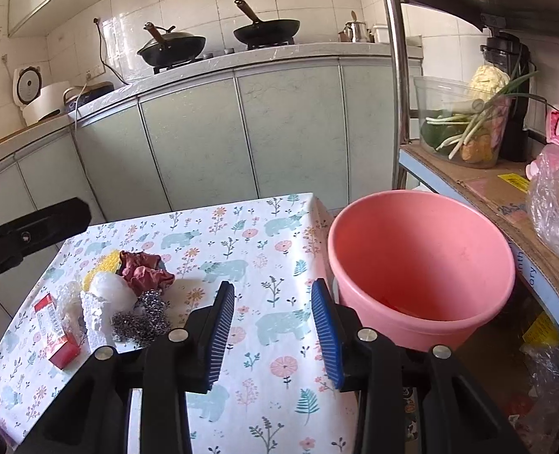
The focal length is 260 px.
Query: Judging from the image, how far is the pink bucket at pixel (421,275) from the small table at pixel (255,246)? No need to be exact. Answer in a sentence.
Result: I get 270 millimetres.
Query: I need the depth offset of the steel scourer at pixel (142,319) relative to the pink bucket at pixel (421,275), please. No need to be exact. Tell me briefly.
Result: Close to -154 millimetres.
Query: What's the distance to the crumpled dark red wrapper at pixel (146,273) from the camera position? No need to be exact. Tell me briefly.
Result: Looks like 254 millimetres.
